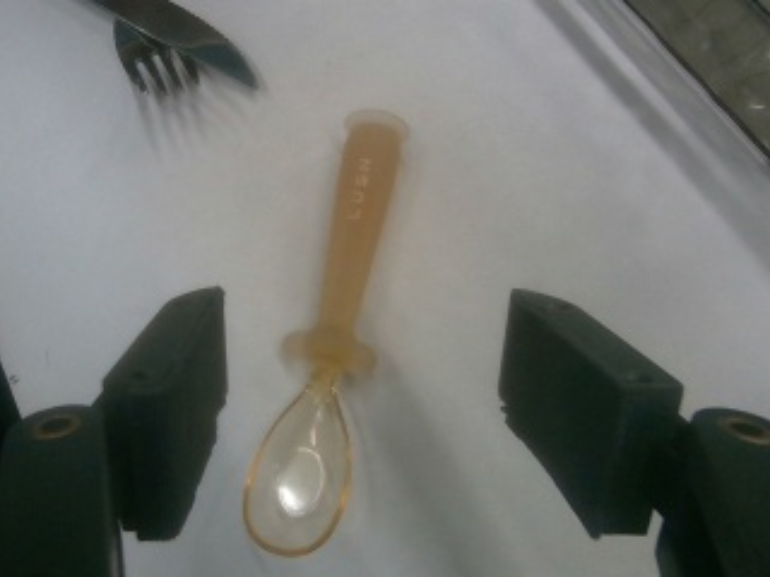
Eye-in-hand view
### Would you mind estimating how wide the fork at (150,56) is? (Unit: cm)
1.8 cm

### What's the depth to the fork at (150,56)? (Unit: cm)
19.2 cm

